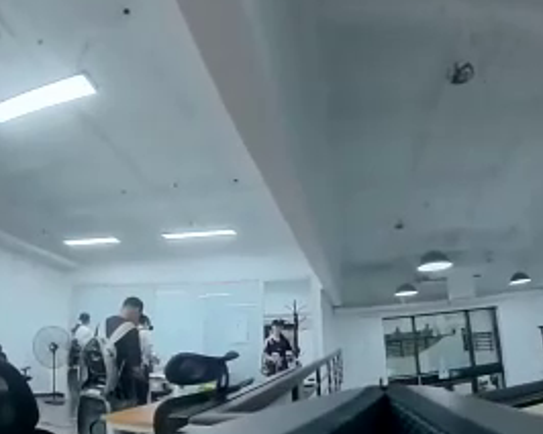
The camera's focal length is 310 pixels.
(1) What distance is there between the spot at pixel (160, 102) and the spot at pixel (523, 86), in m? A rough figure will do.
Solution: 3.9 metres
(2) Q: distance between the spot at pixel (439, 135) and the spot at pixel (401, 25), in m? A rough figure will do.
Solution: 1.7 metres
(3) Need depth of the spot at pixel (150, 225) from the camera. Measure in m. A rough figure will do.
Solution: 6.3 metres
